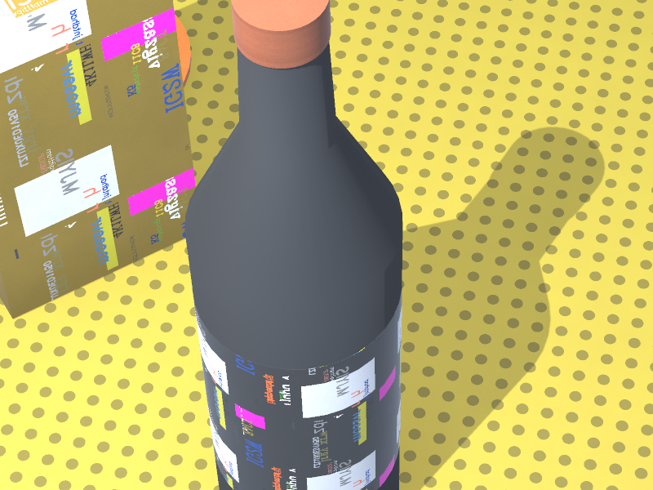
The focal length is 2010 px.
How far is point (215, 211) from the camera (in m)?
0.675
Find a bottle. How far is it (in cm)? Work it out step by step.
Position in the image: (296, 273)
Opposite edges: (187, 244), (402, 244)
Size in pixels = 402 - 187 = 215 px
Physical size: about 7.4 cm
Depth = focal length * physical size / size in pixels = 2010 * 7.4 / 215 = 69.2 cm
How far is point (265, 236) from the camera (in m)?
0.665
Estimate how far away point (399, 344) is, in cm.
74.9
